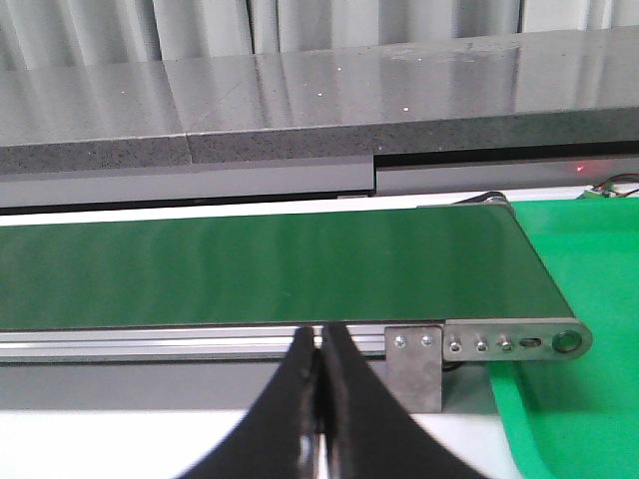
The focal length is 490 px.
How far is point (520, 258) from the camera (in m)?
0.340
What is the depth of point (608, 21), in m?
1.043
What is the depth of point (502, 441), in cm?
29.4
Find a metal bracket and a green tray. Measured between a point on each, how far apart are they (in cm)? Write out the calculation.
Metal bracket: pixel (413, 346), depth ≈ 29.3 cm
Green tray: pixel (569, 413), depth ≈ 30.4 cm
Gap in the image plane ≈ 10.7 cm
Depth gap = 30.4 - 29.3 = 1.1 cm
Total distance = √(gap in the image plane² + depth gap²) = √(10.7² + 1.1²) = 10.8 cm
